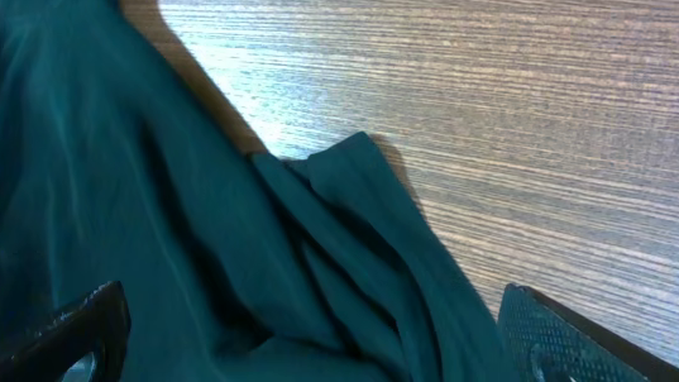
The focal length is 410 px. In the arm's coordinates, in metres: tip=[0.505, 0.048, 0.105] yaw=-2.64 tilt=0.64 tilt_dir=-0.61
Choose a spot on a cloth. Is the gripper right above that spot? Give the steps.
Cloth: pixel (278, 259)
Where the gripper would land: (393, 255)
Gap right in the picture ~ -0.058 m
Gap up in the picture ~ -0.004 m
Picture right, in the arm's axes = (cos(yaw), sin(yaw)) = (cos(-2.64), sin(-2.64)) = (-0.877, -0.481)
Picture up, in the arm's axes = (-sin(yaw), cos(yaw)) = (0.481, -0.877)
Move = gap right * picture right + gap up * picture up = -0.058 * (-0.877, -0.481) + (-0.004) * (0.481, -0.877) = (0.049, 0.031) m
Goal = tip + move = (0.505, 0.048) + (0.049, 0.031) = (0.554, 0.079) m
Length of the move = sqrt(0.049**2 + 0.031**2) = 0.058 m
Lined up (within 0.02 m)? 0.058 >= 0.02, so no
